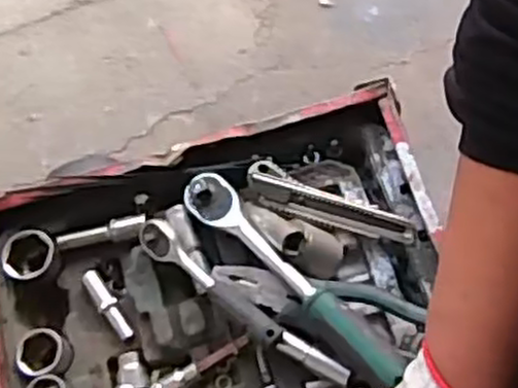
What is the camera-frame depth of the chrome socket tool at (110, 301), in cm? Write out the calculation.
Edge pixels: (87, 270), (127, 341)
Physical size across the line of sight: about 6.8 cm
Size in pixels = sqrt((127 - 87)^2 + (341 - 270)^2) = 81 px
Focal length: about 770 px
Depth = focal length * physical size / size in pixels = 770 * 6.8 / 81 = 64.6 cm
